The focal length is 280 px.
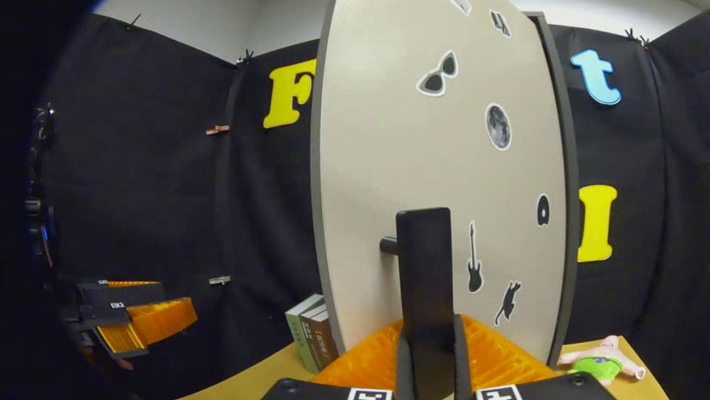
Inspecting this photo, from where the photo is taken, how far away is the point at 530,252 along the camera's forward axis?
0.24 meters

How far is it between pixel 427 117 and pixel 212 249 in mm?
1086

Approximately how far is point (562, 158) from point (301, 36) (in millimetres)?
1088

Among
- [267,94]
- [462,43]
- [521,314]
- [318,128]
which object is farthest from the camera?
[267,94]

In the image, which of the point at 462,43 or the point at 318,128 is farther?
the point at 462,43

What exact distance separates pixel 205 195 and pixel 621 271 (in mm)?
1668

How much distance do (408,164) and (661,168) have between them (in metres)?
1.14

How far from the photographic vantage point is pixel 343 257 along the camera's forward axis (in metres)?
0.13

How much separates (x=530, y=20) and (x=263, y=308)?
126.7 cm

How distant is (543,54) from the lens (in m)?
0.30

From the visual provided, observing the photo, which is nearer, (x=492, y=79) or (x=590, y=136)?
(x=492, y=79)

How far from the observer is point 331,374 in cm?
9.0

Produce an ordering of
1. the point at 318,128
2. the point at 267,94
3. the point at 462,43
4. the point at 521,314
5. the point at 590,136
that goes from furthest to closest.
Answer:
the point at 267,94
the point at 590,136
the point at 521,314
the point at 462,43
the point at 318,128

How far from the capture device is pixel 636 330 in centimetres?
56.9

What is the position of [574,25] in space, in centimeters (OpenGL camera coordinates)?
(84.4, 85.4, -62.9)

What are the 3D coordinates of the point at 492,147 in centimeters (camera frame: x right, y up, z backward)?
(11.4, 5.1, -20.3)

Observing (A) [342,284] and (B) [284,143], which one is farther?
(B) [284,143]

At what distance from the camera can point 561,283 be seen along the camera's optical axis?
0.31 meters

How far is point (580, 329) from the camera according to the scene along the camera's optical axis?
69.8 cm

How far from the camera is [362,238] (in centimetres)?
14.0

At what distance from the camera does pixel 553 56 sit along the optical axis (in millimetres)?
291

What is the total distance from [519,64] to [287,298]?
1051mm

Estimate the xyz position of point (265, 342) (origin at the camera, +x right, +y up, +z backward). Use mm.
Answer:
(-431, -680, -992)
